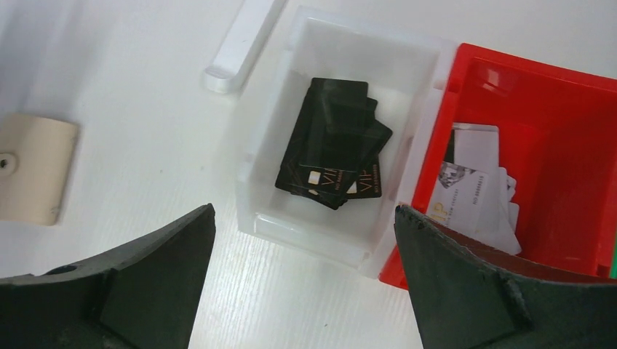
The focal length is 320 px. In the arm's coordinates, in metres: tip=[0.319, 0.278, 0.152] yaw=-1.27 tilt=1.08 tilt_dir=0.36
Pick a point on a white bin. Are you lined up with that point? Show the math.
White bin: at (247, 174)
Going straight down, the gripper lands at: (322, 222)
Gap right in the image ~ -0.048 m
Gap up in the image ~ 0.031 m
Image right, in the arm's axes = (cos(yaw), sin(yaw)) = (cos(-1.27), sin(-1.27)) = (0.296, -0.955)
Image up, in the arm's axes = (-sin(yaw), cos(yaw)) = (0.955, 0.296)
Move = gap right * image right + gap up * image up = -0.048 * (0.296, -0.955) + 0.031 * (0.955, 0.296) = (0.015, 0.055) m
Target = tip + move = (0.319, 0.278) + (0.015, 0.055) = (0.334, 0.333) m
Distance to move = sqrt(0.015**2 + 0.055**2) = 0.057 m
Lined up (within 0.02 m)? 0.057 >= 0.02, so no
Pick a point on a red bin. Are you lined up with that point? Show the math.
Red bin: at (553, 81)
Going straight down, the gripper lands at: (322, 222)
Gap right in the image ~ 0.163 m
Gap up in the image ~ 0.092 m
Image right, in the arm's axes = (cos(yaw), sin(yaw)) = (cos(-1.27), sin(-1.27)) = (0.296, -0.955)
Image up, in the arm's axes = (-sin(yaw), cos(yaw)) = (0.955, 0.296)
Move = gap right * image right + gap up * image up = 0.163 * (0.296, -0.955) + 0.092 * (0.955, 0.296) = (0.136, -0.128) m
Target = tip + move = (0.319, 0.278) + (0.136, -0.128) = (0.455, 0.150) m
Distance to move = sqrt(0.136**2 + (-0.128)**2) = 0.187 m
Lined up (within 0.02 m)? 0.187 >= 0.02, so no
